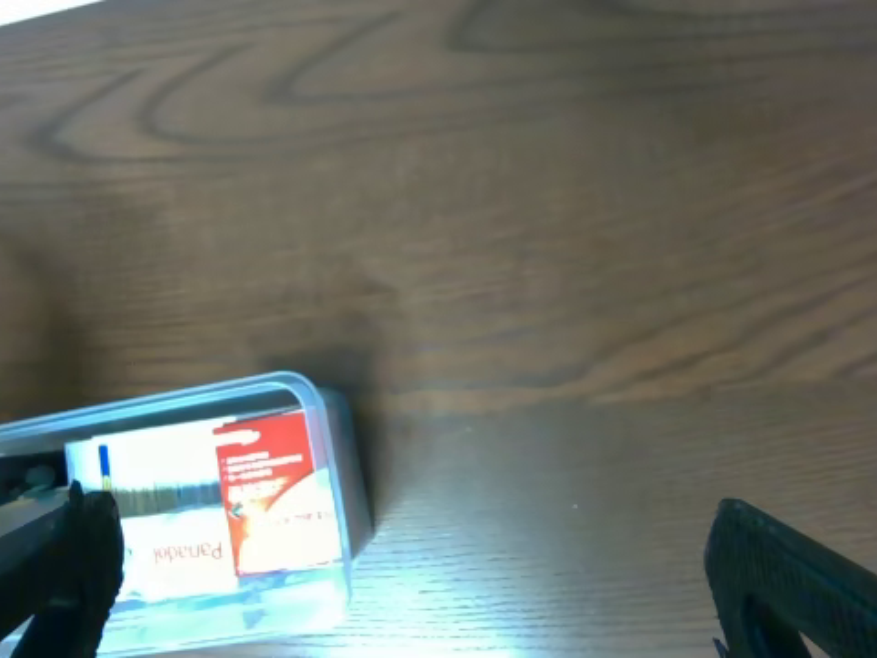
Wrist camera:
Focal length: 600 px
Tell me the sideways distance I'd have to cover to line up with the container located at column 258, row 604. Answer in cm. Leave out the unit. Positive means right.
-9.3
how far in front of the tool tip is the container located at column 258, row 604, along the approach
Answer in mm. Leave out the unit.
178
